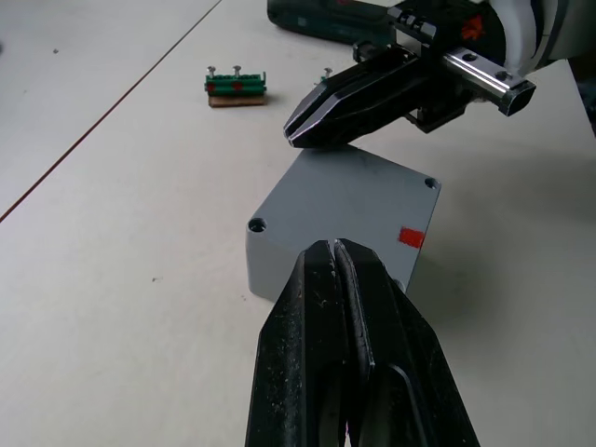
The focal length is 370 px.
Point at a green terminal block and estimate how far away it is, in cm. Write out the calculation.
Pixel: (228, 90)
Edges: (205, 87), (264, 85)
Apparent size = sqrt((264 - 205)^2 + (87 - 85)^2) = 59 px
Physical size: about 4.6 cm
Distance = focal length * physical size / apparent size = 370 * 4.6 / 59 = 28.8 cm
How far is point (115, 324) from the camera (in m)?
0.181
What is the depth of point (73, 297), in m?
0.187
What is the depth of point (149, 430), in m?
0.154
